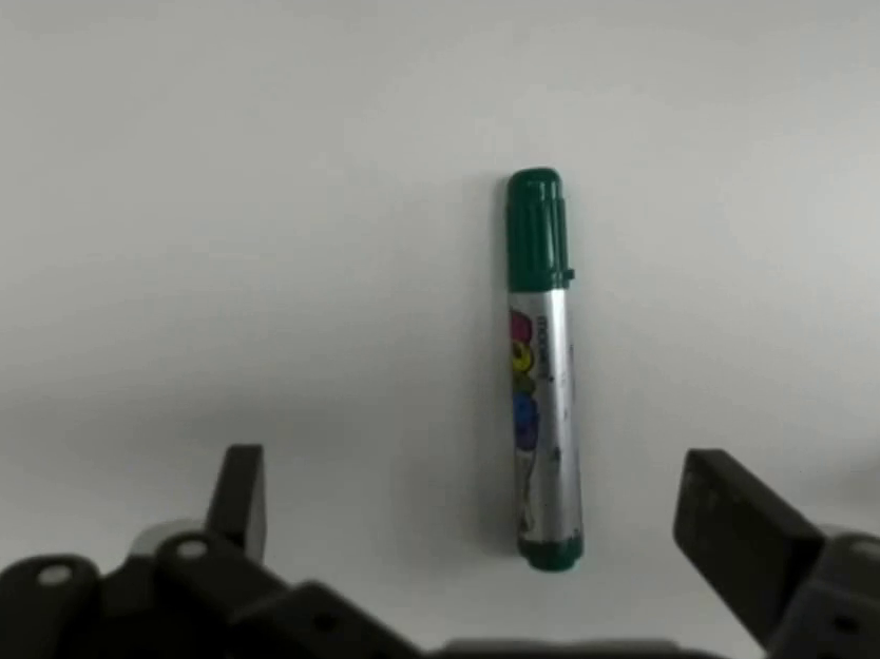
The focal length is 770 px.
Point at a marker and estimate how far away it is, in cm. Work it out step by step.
Location: (544, 401)
Endpoints: (534, 169), (553, 571)
Size in the image = √((553 - 534)² + (571 - 169)²) = 402 px
True size ≈ 11.6 cm
Distance = focal length × true size / size in the image = 770 × 11.6 / 402 = 22.2 cm
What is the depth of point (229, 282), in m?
0.220
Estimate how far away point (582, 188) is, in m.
0.218
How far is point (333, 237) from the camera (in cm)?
21.8
